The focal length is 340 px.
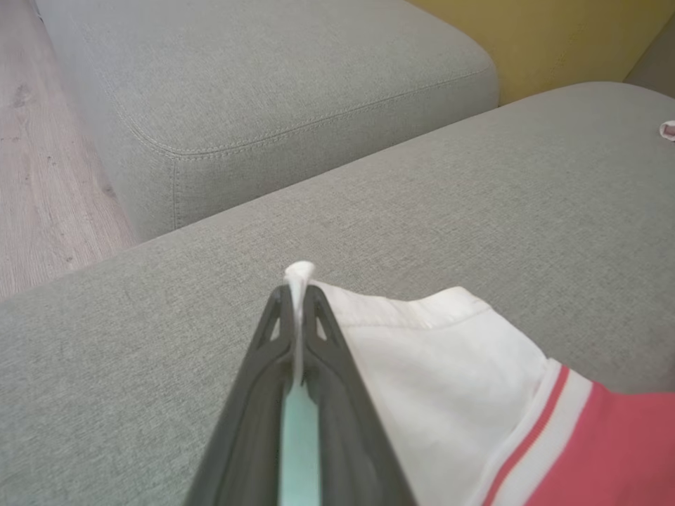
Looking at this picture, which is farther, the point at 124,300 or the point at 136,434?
the point at 124,300

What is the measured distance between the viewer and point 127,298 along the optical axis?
0.176 metres

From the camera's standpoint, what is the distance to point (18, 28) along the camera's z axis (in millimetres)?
1158

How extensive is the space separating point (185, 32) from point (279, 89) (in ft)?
0.549

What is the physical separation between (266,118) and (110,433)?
315mm

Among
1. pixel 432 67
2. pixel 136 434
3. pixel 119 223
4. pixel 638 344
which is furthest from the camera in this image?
pixel 119 223

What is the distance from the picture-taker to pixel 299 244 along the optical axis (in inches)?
8.37

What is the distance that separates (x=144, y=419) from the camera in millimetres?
134

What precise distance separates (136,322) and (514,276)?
209 millimetres

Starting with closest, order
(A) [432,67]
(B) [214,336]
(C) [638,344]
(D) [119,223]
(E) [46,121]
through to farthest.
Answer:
1. (B) [214,336]
2. (C) [638,344]
3. (A) [432,67]
4. (D) [119,223]
5. (E) [46,121]

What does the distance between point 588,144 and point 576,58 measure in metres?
0.317

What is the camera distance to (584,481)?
0.128m

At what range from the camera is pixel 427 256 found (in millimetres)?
211

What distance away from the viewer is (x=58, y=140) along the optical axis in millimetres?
797

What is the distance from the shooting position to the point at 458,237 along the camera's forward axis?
8.82 inches

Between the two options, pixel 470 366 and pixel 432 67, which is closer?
pixel 470 366

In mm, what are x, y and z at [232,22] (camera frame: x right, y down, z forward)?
(-136, -301, 438)

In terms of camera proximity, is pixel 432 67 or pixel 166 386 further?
pixel 432 67

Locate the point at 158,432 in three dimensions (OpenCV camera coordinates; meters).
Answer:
(-0.074, 0.075, 0.131)

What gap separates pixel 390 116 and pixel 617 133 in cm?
22.4

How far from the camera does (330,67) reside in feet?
1.350

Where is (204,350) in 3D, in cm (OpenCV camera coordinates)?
(-6.4, 4.7, 15.7)
